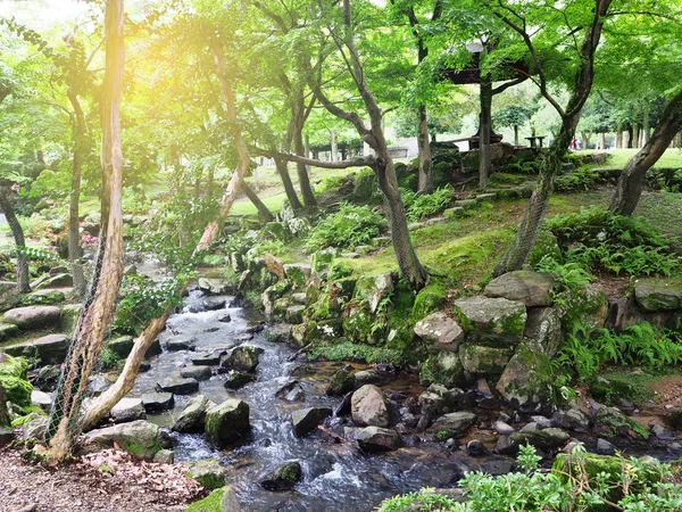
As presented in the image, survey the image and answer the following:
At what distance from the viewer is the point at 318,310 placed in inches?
508

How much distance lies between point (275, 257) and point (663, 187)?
46.2ft

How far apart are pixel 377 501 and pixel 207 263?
16931 millimetres

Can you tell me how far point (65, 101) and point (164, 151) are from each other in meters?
8.71

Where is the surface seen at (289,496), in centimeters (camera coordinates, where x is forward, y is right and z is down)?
(656, -75, 347)

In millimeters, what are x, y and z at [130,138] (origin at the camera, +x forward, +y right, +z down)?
(9039, -4195, -2341)

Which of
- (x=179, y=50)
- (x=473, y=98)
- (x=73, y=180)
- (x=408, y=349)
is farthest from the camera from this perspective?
(x=473, y=98)

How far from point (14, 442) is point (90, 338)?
1.58 metres

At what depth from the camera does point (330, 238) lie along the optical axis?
16.8m

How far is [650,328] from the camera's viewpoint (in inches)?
370

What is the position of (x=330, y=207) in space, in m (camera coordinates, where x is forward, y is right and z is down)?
(21.58, -0.51, -2.29)

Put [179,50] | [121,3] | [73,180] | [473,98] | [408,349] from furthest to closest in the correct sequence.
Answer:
1. [473,98]
2. [73,180]
3. [408,349]
4. [179,50]
5. [121,3]

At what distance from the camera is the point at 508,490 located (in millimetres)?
3650

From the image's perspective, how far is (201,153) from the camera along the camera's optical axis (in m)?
8.80

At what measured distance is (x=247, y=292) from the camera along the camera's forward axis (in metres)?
17.5

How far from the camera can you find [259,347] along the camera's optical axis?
12578mm

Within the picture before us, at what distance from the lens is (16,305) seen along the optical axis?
14.5m

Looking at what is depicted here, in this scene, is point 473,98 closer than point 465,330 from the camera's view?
No

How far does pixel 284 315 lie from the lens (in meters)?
14.5

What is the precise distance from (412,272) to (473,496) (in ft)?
25.7

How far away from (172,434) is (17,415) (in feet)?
7.96

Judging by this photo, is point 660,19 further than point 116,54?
Yes

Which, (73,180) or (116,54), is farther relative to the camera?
(73,180)
